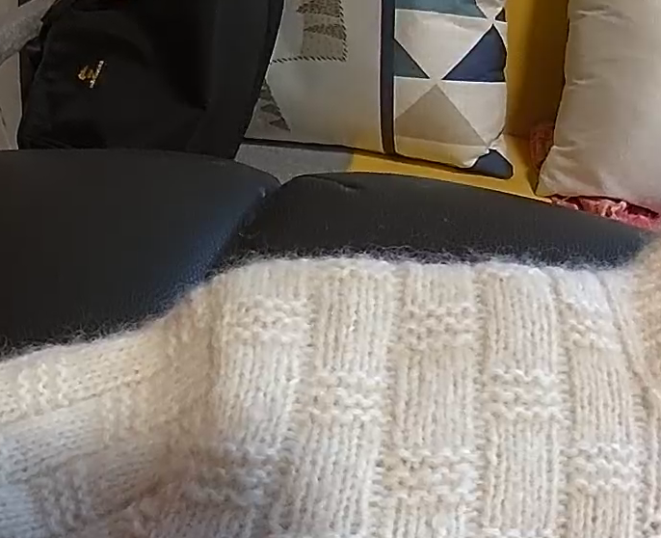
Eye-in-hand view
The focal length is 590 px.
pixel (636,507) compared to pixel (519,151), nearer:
Pixel (636,507).
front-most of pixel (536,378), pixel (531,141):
Pixel (536,378).
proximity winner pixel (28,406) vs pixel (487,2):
Pixel (28,406).
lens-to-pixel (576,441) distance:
0.118 metres.
